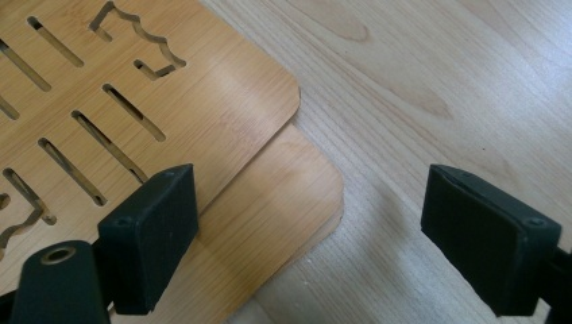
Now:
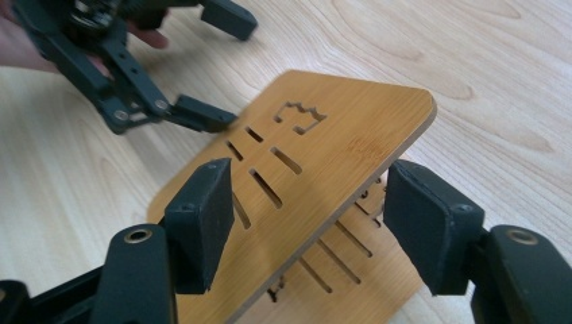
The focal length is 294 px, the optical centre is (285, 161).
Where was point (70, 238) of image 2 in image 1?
out of view
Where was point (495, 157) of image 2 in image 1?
[386, 119]
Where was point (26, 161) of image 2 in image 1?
out of view
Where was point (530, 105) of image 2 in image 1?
[432, 59]
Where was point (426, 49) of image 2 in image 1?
out of view
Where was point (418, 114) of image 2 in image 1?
moved
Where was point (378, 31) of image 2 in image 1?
out of view
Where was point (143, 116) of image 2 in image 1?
moved
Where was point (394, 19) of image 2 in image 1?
out of view
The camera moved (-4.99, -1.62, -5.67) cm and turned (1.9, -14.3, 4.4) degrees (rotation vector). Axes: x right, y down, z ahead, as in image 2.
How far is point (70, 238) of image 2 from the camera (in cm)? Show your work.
In image 1: out of view, so can't triangulate
Estimated depth: about 22.3 cm
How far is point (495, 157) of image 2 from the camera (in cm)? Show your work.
In image 1: (386, 119)
Lens distortion: small
Without the rotation = (386, 119) rotated by (-1.9, 14.3, -4.4) degrees = (473, 113)
Shift in y = 113 - 157 = -44 px
Pixels from centre = 113 - 161 = -48 px
Depth = (focal length * move down - pixels from centre * move ahead) / shift = (294 * (-1.62) - (-48) * (-5.67)) / (-44) = (-476.28 - 272.16) / (-44) = -748.44 / (-44) = 17.0 cm
